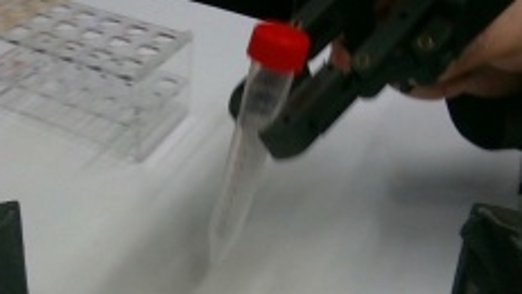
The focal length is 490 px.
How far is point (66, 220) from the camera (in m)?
0.325
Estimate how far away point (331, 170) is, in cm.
37.8
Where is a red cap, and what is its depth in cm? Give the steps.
Location: (279, 44)
Endpoints: (251, 36), (307, 55)
Size in pixels = sqrt((307 - 251)**2 + (55 - 36)**2) = 59 px
Actual size ~ 2.1 cm
Depth = focal length * actual size / size in pixels = 490 * 2.1 / 59 = 17.4 cm
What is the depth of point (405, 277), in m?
0.306
